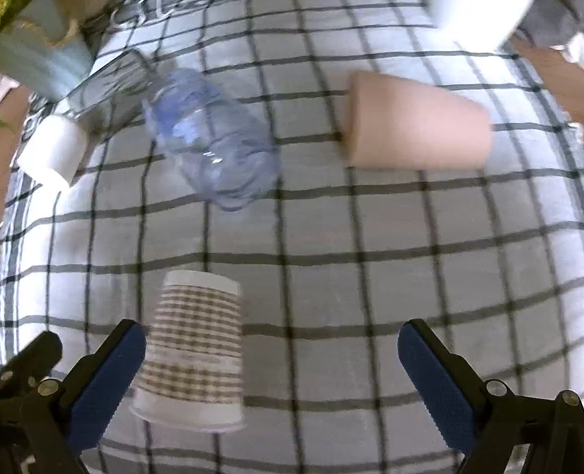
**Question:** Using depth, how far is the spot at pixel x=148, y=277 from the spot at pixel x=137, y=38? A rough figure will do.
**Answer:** Roughly 36 centimeters

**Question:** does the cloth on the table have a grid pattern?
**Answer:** yes, it does

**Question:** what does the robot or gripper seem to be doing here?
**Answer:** it seems to be reaching over a table to pick up or move one of the cups.

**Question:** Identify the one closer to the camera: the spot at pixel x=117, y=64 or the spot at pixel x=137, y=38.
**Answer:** The spot at pixel x=117, y=64

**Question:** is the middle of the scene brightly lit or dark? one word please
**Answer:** bright

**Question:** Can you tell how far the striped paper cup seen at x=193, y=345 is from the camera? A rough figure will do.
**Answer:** Roughly 16 centimeters

